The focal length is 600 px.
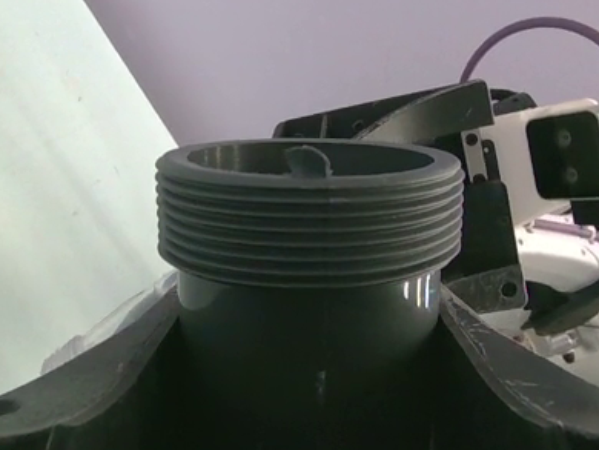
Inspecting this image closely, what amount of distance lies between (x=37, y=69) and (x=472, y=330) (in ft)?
1.992

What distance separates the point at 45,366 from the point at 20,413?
16.69 inches

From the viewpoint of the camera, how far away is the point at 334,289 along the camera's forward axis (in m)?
0.094

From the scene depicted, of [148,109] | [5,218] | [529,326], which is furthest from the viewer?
[148,109]

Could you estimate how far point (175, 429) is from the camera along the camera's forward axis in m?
0.113

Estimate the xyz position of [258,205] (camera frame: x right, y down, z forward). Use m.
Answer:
(-0.006, -0.003, 0.091)

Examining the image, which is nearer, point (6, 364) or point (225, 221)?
point (225, 221)

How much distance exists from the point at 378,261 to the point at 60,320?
45.5cm

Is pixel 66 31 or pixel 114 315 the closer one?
pixel 114 315

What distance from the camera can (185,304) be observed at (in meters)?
0.108

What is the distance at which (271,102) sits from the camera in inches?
32.83

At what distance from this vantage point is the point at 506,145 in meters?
0.284

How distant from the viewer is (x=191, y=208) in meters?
0.095

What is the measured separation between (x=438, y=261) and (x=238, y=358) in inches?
1.46

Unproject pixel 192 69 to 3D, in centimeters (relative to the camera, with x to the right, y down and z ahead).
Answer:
(-14.7, -21.4, 82.8)

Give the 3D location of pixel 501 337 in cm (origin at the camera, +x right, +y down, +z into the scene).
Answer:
(3.4, 1.9, 10.1)

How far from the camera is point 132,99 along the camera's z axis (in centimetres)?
75.3

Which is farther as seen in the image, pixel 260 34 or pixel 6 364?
pixel 260 34

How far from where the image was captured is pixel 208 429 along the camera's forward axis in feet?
0.354

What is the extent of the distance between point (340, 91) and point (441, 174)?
0.738 metres

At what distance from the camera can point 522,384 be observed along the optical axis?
81 millimetres

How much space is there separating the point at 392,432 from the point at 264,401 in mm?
23

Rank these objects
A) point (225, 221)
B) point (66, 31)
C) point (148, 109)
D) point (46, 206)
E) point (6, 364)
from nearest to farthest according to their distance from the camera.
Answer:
point (225, 221) < point (6, 364) < point (46, 206) < point (66, 31) < point (148, 109)
